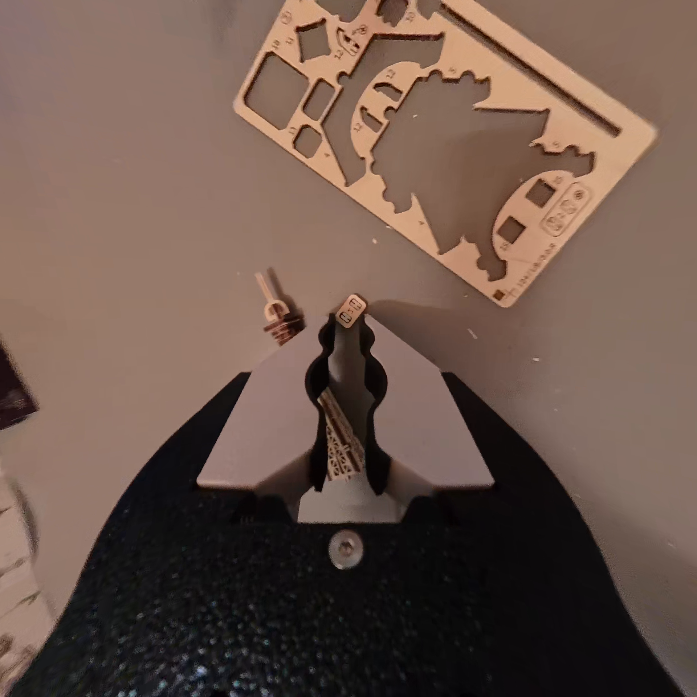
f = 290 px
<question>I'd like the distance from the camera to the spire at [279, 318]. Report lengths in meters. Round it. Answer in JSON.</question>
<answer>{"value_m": 0.14}</answer>
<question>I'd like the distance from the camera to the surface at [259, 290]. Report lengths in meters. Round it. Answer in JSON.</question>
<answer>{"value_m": 0.16}</answer>
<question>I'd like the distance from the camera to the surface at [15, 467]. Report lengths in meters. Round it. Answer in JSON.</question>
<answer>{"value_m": 0.21}</answer>
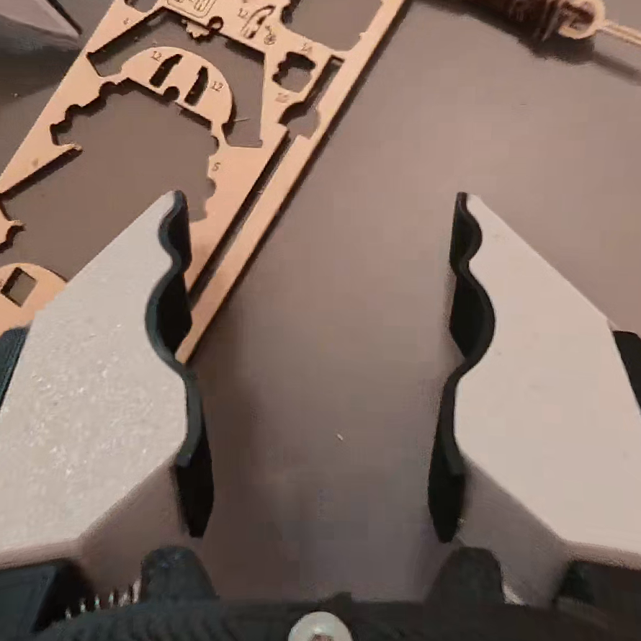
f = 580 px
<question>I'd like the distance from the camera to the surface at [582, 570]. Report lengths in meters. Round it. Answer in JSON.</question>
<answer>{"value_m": 0.06}</answer>
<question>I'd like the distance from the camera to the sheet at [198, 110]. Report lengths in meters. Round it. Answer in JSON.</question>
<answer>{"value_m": 0.17}</answer>
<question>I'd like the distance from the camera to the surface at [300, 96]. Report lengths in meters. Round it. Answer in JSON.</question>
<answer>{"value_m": 0.17}</answer>
